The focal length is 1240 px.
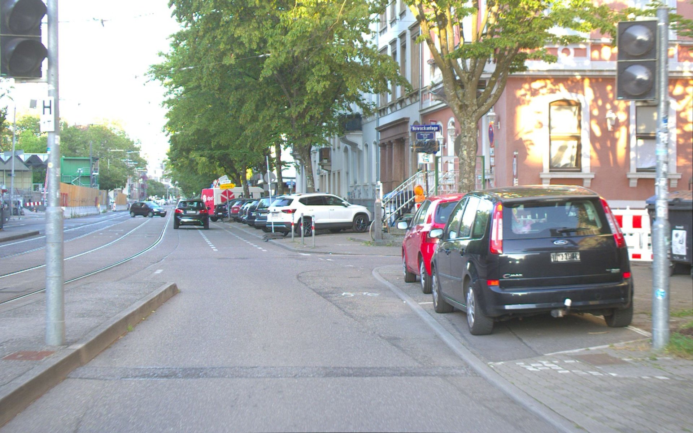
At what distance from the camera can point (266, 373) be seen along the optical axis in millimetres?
10708

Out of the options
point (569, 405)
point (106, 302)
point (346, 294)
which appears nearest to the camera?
point (569, 405)

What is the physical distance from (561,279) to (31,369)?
5.61 metres

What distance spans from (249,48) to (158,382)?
36.0m

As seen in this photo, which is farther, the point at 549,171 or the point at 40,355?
the point at 549,171

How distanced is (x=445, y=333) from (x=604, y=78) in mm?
22407

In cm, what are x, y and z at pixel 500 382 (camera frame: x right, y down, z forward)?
(128, 139, 1017)

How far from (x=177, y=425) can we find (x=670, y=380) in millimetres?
4261

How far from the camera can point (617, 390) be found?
9.74 metres

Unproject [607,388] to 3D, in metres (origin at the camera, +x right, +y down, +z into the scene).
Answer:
(2.11, 1.40, 9.88)

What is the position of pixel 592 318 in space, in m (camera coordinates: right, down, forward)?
(2.68, 1.14, 13.36)

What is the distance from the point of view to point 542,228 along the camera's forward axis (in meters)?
13.2

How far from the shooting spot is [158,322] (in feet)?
48.5

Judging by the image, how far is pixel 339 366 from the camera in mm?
11269

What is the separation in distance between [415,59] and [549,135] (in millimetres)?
21011

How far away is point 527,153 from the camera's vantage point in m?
29.5

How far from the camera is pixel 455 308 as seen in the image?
15.9m

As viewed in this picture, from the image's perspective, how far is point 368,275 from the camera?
2400 cm

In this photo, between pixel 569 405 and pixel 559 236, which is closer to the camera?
pixel 569 405

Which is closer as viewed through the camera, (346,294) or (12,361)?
(12,361)

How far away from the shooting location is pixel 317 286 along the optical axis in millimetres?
21099

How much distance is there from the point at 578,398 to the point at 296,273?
15.1 meters

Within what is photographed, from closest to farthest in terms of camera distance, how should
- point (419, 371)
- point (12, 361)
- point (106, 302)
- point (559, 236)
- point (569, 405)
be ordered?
1. point (569, 405)
2. point (12, 361)
3. point (419, 371)
4. point (559, 236)
5. point (106, 302)
